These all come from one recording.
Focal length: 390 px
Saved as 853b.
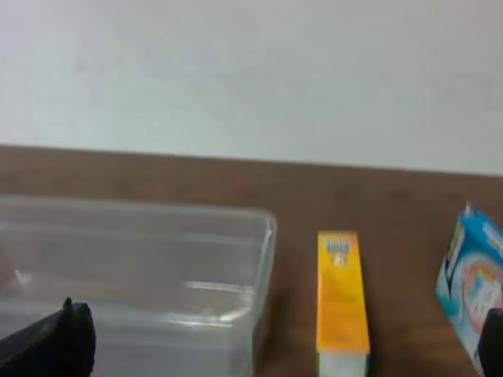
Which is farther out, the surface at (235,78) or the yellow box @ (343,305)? the surface at (235,78)
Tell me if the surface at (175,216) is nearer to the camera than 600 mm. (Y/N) Y
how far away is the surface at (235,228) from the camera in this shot 372 mm
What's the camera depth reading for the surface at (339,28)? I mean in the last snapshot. 516 mm
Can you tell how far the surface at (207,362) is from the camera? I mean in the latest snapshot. 300 mm
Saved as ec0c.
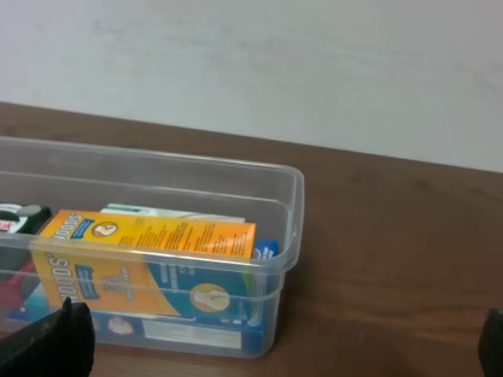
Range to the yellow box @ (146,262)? 241 mm
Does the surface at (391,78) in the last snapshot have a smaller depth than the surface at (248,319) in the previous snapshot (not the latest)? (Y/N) N
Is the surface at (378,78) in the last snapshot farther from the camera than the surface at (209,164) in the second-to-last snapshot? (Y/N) N
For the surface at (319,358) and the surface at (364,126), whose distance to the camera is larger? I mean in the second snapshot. the surface at (364,126)
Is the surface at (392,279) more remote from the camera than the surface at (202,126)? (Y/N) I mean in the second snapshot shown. N
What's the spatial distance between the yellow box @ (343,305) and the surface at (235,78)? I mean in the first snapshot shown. 387 mm
